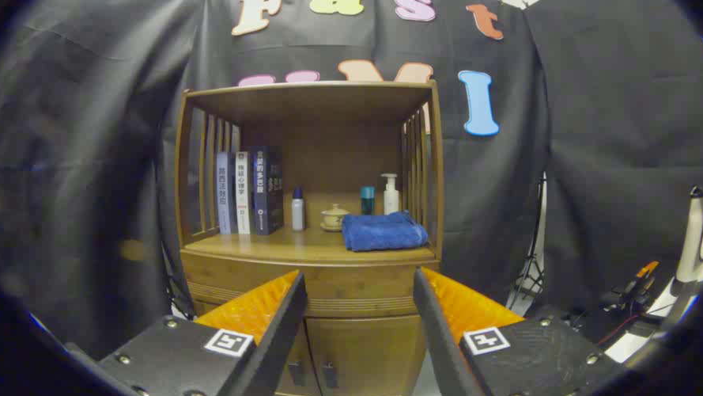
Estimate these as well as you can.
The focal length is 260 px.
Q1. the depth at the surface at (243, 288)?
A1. Approx. 18.3 in

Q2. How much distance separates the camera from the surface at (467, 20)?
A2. Approx. 32.8 in

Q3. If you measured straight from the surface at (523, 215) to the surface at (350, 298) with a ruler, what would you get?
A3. Approx. 34.5 in

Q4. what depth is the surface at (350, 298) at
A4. Approx. 18.5 in

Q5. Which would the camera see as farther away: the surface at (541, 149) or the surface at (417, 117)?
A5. The surface at (541, 149)

